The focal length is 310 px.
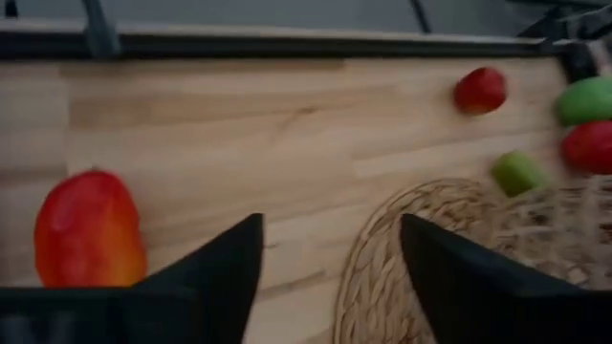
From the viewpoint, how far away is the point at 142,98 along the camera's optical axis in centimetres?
28.3

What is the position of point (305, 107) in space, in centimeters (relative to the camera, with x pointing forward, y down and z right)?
(35.3, -7.6, -0.3)

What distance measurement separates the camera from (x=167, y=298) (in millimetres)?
48

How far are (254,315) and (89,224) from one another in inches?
6.11

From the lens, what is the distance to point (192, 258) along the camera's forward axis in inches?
2.76

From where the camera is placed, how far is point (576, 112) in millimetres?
523

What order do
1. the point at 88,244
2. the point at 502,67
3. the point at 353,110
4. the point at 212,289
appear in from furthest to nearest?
the point at 502,67 → the point at 353,110 → the point at 88,244 → the point at 212,289

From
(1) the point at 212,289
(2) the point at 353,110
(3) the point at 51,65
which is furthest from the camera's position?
(2) the point at 353,110

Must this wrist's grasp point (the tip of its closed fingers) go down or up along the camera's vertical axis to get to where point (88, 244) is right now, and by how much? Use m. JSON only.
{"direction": "down", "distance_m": 0.026}

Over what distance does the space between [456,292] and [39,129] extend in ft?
1.038

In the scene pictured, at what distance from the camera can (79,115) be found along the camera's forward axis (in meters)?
0.262

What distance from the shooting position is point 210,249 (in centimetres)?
7.5

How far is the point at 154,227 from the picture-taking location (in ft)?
0.871

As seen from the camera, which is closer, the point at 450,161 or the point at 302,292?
the point at 302,292

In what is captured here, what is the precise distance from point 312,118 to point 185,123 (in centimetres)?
13.6

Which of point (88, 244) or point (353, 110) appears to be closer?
point (88, 244)

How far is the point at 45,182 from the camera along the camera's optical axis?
0.800 feet

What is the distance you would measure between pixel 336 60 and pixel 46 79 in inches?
11.54

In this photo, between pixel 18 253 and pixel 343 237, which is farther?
pixel 343 237

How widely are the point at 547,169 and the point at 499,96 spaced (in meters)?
0.181

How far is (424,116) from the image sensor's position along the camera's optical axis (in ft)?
1.386

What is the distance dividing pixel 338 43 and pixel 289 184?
0.618ft

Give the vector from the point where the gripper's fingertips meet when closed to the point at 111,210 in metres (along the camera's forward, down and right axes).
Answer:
(0.105, 0.006, -0.148)

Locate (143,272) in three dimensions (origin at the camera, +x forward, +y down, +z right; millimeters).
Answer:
(228, 73, -122)

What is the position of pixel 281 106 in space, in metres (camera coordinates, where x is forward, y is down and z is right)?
(0.341, -0.075, -0.029)

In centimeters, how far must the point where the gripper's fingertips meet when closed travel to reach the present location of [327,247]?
22.0

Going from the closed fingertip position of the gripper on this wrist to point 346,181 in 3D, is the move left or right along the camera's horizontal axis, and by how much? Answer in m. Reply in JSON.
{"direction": "right", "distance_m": 0.033}
